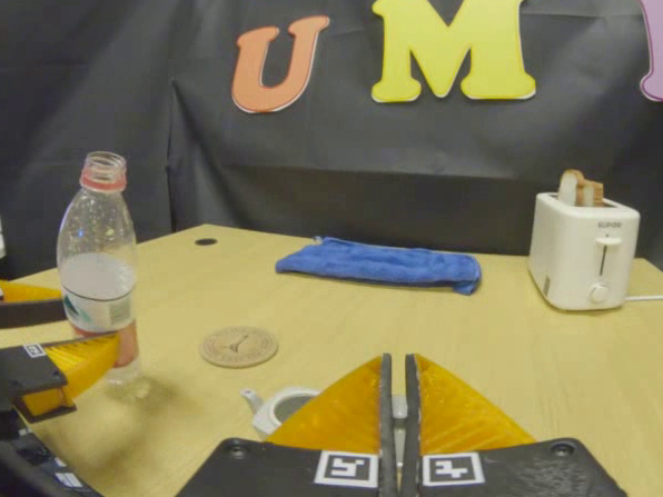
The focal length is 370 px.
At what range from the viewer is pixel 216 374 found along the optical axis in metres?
0.351

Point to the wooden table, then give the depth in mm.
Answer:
[577, 393], 258 mm

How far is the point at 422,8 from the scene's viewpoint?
609 mm

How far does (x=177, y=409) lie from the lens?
0.284m

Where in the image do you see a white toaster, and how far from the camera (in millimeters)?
(583, 265), 386 millimeters

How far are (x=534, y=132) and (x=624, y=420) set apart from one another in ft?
1.906

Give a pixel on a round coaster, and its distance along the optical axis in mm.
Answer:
(239, 346), 402 mm

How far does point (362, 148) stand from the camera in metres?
0.769

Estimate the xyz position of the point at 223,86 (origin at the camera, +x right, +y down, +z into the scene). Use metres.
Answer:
(-0.364, -0.548, 0.959)

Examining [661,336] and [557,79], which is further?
[557,79]

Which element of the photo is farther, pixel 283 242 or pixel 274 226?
pixel 274 226

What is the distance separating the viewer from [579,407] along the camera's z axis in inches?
9.34

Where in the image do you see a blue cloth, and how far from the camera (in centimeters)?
(379,264), 62.1 centimeters

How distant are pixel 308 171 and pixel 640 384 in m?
0.807

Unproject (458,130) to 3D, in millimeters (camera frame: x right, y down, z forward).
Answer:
(254, -270, 645)

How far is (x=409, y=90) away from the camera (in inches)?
26.94

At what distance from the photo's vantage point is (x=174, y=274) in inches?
25.39

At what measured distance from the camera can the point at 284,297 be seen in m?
0.553

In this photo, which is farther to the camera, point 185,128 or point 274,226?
point 185,128

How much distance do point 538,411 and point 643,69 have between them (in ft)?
2.157

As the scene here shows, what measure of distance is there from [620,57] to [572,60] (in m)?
0.101
